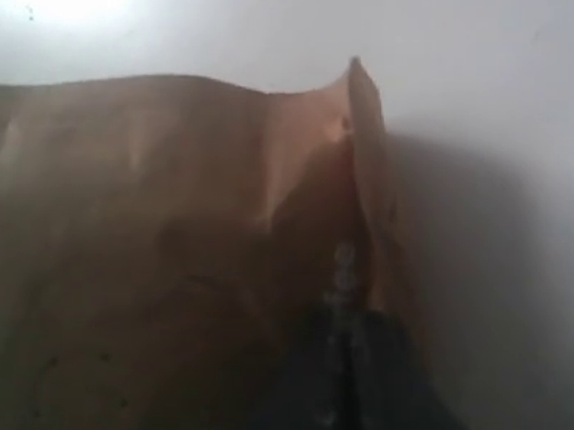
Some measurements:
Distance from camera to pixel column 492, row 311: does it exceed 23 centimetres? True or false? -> False
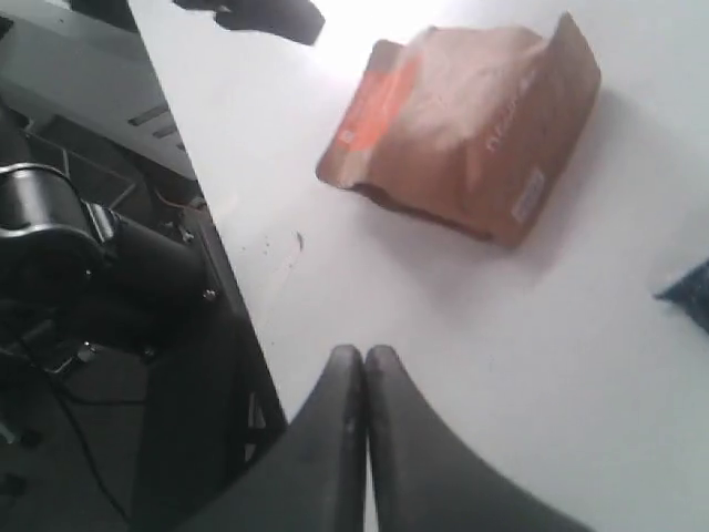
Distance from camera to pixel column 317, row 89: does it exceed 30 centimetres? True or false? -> True
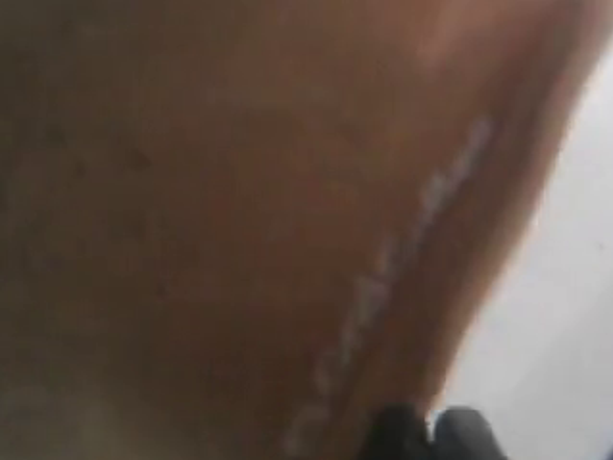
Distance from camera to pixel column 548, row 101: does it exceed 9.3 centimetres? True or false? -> True
